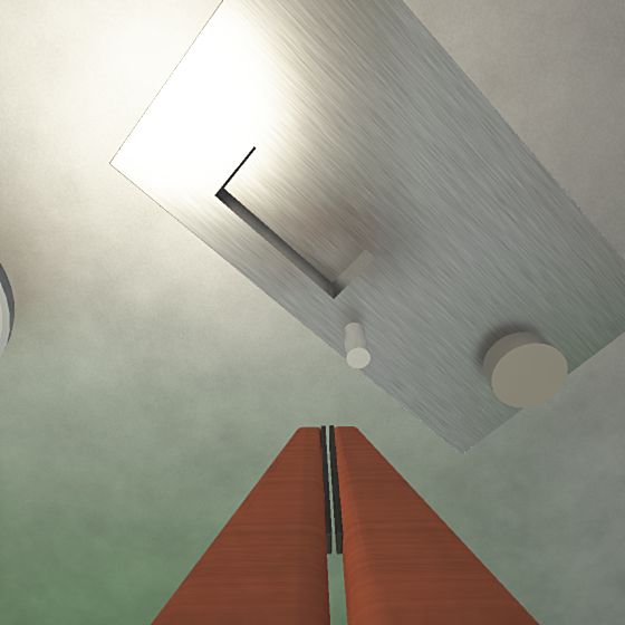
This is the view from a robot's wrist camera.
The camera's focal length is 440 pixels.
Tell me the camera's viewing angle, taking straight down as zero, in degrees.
23 degrees

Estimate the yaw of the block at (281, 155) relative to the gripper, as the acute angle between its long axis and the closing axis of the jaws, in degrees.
43 degrees

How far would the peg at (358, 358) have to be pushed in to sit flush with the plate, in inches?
1 in

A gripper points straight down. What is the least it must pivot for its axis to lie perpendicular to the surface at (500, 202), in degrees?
0 degrees

